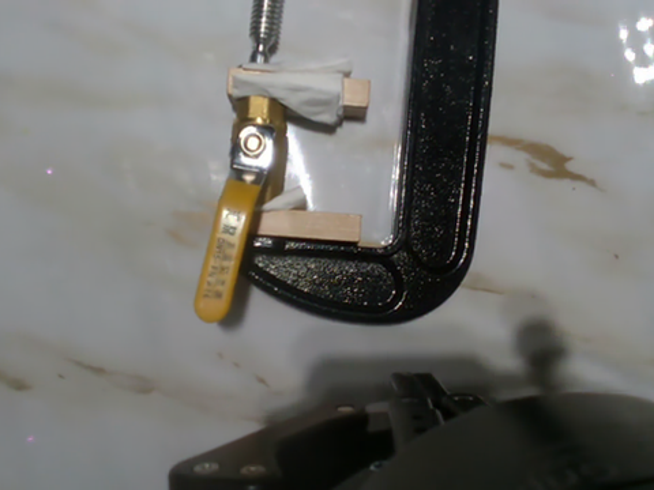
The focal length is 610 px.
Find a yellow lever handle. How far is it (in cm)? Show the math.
Location: (228, 238)
Opposite edges: (206, 322), (243, 181)
Size in pixels = sqrt((243 - 206)**2 + (322 - 181)**2) = 146 px
True size ~ 6.8 cm
Depth = focal length * true size / size in pixels = 610 * 6.8 / 146 = 28.4 cm
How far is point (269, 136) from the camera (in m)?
0.307
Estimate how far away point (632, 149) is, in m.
0.351
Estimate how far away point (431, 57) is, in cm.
33.9
